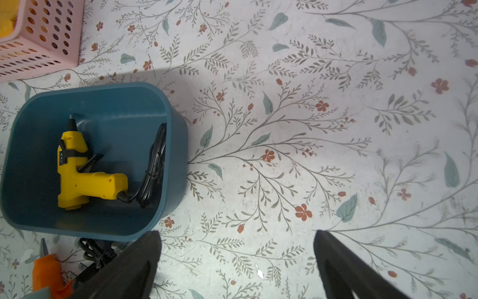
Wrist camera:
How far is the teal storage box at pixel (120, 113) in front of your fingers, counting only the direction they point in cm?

20.4

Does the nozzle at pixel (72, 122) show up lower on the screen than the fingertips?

no

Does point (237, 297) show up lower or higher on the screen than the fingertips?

lower

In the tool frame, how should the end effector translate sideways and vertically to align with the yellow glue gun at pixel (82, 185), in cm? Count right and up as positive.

[-21.8, -6.1]

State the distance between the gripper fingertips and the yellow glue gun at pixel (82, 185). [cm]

25.7

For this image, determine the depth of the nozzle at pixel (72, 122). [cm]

26.5

